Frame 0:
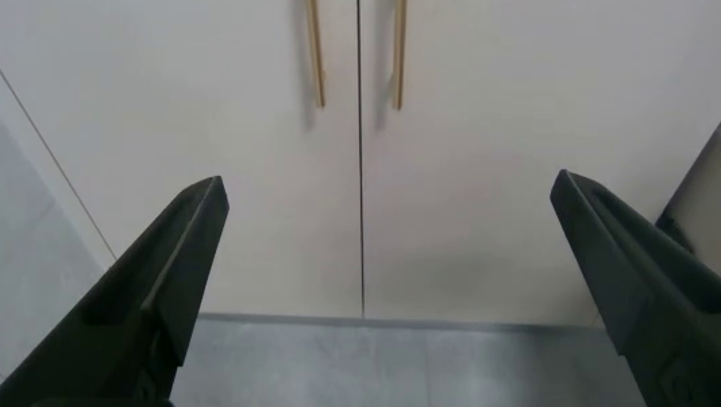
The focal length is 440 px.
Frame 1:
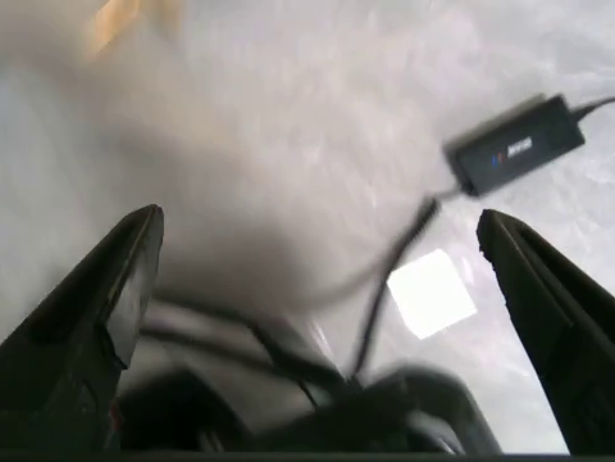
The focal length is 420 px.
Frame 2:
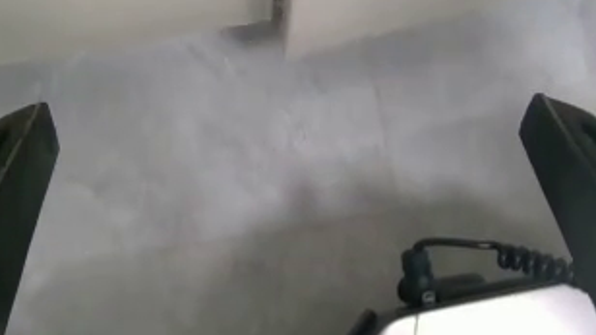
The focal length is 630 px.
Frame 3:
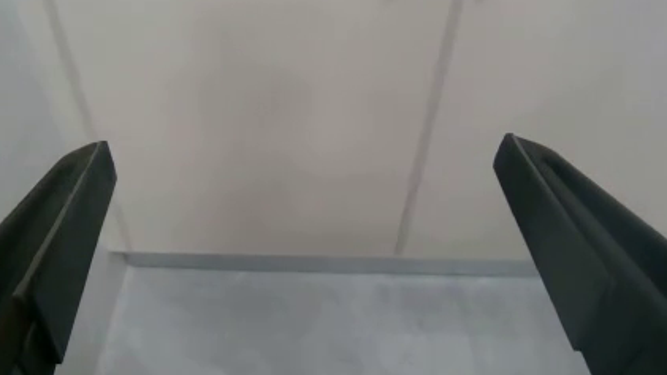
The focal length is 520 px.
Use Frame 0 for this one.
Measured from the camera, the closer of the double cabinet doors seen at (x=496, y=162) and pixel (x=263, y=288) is the double cabinet doors seen at (x=496, y=162).
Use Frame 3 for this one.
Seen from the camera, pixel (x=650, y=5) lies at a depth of 52.4 cm.
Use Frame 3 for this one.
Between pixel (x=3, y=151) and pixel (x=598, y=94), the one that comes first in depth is pixel (x=3, y=151).
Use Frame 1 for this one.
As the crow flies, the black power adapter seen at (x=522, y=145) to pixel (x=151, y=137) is 65.3 cm.
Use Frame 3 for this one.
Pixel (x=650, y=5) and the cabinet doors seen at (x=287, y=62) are 34.8 cm apart.
